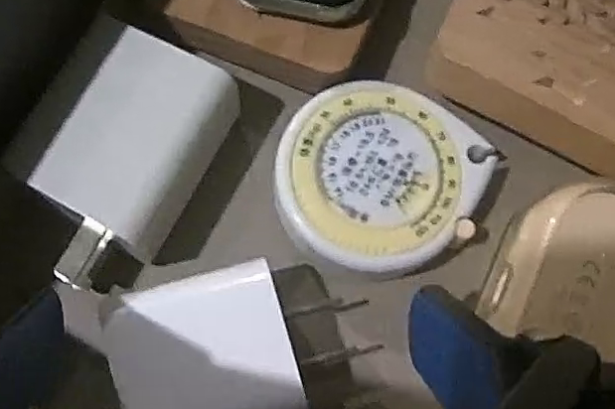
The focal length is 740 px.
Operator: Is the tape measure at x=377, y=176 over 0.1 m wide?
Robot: No.
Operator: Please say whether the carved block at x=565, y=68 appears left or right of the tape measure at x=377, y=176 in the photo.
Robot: Right.
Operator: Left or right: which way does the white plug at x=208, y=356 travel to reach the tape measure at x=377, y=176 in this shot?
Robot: Right.
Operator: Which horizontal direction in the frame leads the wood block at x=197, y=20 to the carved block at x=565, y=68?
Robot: Right.
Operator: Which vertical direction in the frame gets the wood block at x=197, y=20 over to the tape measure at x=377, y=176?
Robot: Down.
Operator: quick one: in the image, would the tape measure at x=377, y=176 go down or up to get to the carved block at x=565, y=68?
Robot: Up.
